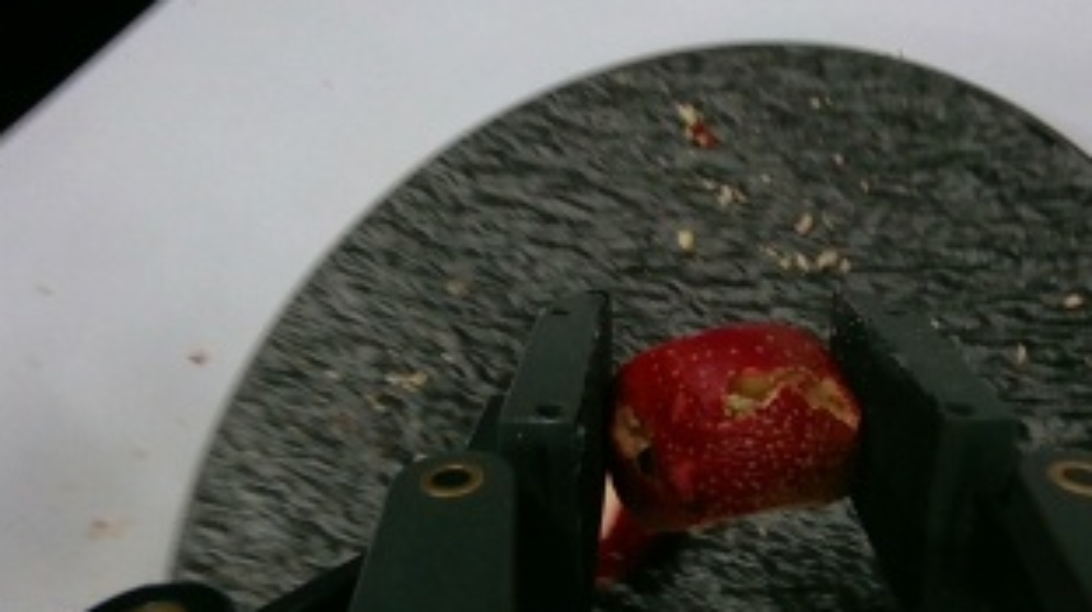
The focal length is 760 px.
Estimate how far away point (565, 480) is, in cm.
7.0
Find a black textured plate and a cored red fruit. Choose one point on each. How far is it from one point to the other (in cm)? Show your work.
Black textured plate: pixel (974, 222), depth ≈ 14.9 cm
Cored red fruit: pixel (736, 417), depth ≈ 8.2 cm
Difference across the image ≈ 6.0 cm
Depth difference = 14.9 - 8.2 = 6.7 cm
Total distance = sqrt(difference across the image^2 + depth difference^2) = sqrt(6.0^2 + 6.7^2) = 9.0 cm
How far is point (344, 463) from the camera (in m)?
0.177
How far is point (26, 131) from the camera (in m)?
0.380
